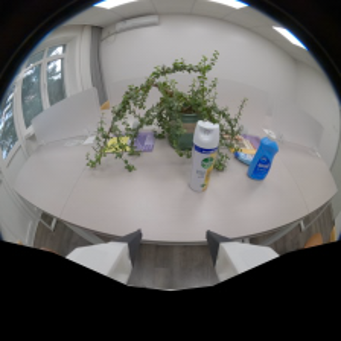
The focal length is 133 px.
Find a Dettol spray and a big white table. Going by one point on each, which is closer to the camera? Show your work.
Dettol spray: pixel (203, 156), depth: about 31.5 cm
Big white table: pixel (115, 190), depth: about 41.5 cm
Comparison: 31.5 < 41.5
Closer to the camera: Dettol spray
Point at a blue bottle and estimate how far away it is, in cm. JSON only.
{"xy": [262, 160], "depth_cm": 37.5}
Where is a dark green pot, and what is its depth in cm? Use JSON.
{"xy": [184, 130], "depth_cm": 39.8}
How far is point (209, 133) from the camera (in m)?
0.284
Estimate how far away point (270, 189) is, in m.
0.398
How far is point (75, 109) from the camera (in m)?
0.616
